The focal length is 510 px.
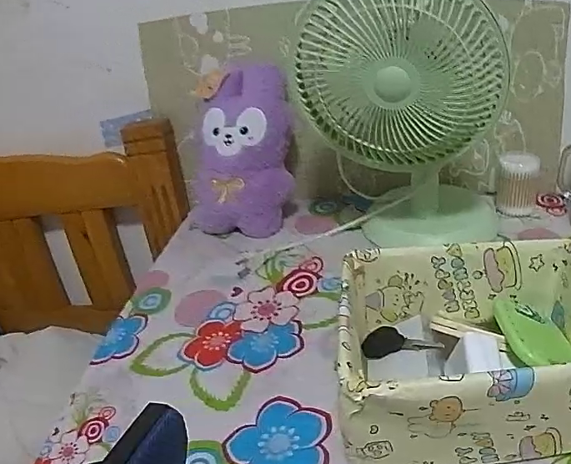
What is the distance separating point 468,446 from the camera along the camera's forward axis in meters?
0.299

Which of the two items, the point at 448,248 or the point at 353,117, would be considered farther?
the point at 353,117

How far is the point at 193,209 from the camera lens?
776 mm

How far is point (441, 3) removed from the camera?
412 mm

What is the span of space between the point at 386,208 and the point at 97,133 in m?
0.468

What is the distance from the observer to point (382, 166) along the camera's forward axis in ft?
1.759

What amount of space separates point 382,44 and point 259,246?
1.003 ft

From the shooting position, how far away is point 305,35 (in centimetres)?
47.9

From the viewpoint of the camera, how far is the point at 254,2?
645mm

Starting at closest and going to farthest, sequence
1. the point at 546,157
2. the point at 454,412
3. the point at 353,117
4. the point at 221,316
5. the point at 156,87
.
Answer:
the point at 454,412
the point at 353,117
the point at 221,316
the point at 546,157
the point at 156,87

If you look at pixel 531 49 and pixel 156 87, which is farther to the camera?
pixel 156 87

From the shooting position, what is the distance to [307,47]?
48.5 cm

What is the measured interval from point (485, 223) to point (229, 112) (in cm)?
35.5

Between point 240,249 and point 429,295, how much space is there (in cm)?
29.9

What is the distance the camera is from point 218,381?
0.445m

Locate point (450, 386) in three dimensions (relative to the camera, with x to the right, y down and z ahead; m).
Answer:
(0.092, 0.088, 0.271)

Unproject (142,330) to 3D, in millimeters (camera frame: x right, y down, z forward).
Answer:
(-157, 101, 532)

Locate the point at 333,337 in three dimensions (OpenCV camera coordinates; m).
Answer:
(0.044, 0.099, 0.474)

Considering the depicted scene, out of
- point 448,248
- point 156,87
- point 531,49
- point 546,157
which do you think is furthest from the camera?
point 156,87

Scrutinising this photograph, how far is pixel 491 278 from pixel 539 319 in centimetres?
5.4

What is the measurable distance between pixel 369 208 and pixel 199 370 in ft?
1.062

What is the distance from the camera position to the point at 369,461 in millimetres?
314

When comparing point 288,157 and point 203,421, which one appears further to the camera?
point 288,157
